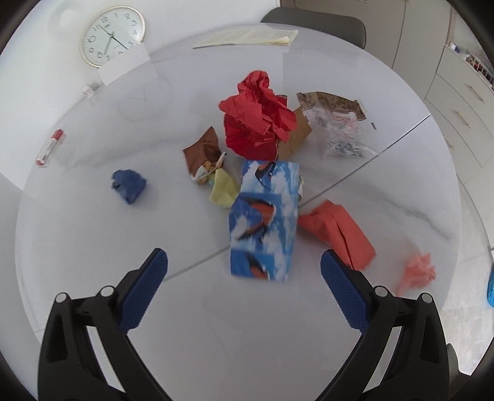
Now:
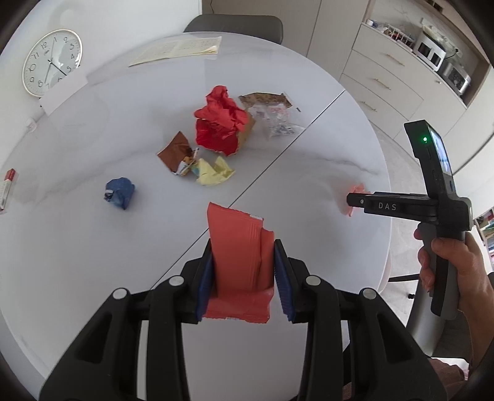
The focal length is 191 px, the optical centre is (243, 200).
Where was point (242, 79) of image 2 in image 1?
[311, 76]
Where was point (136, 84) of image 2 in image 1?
[193, 66]
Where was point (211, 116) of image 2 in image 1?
[236, 111]
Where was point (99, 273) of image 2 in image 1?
[91, 259]
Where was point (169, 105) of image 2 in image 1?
[218, 93]
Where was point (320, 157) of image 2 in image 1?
[388, 200]
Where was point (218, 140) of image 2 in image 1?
[251, 147]
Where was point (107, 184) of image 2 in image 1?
[114, 174]
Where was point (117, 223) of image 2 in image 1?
[120, 216]
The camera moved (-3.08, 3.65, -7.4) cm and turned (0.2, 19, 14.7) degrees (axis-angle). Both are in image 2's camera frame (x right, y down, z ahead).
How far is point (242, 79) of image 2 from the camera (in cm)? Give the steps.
In image 1: (311, 76)
Lens distortion: too large to triangulate
Depth by eye: about 37.7 cm
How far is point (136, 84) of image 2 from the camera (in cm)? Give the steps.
In image 1: (193, 66)
Lens distortion: too large to triangulate
Depth by eye: about 36.8 cm
